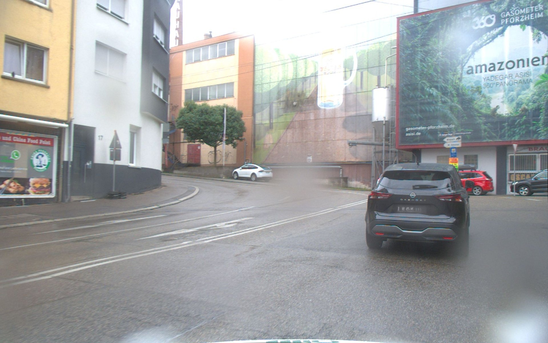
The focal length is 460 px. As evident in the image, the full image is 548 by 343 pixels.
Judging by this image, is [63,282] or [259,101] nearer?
[63,282]

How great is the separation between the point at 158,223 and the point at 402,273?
7.89 meters

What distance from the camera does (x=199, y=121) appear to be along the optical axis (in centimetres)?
4981

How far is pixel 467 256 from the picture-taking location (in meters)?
7.76

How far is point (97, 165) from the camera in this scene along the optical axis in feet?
67.8

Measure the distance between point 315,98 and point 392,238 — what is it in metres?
44.1

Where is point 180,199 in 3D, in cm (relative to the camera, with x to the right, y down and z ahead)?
(-468, 141, 2203)

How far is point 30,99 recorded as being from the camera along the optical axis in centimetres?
1745

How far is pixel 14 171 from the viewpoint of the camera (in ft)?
57.3

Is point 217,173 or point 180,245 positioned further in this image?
point 217,173

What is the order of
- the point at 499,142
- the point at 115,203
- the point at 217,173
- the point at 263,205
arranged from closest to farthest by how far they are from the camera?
the point at 263,205, the point at 115,203, the point at 499,142, the point at 217,173

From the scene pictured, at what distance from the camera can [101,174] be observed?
20.9 meters

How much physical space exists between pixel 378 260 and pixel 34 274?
5.37 metres

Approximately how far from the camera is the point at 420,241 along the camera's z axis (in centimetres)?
767

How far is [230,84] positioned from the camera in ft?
192

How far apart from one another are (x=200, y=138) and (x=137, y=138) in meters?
26.8

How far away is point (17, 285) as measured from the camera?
19.9 ft

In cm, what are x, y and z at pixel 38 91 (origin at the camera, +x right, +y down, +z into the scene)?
(-926, -284, 1779)

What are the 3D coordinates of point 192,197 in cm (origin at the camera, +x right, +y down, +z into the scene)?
(-445, 144, 2383)

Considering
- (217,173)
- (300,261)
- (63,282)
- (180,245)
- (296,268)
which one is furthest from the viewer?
(217,173)

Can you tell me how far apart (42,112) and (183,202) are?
6.99 m

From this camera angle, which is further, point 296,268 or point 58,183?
point 58,183

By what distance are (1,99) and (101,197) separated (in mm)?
6067
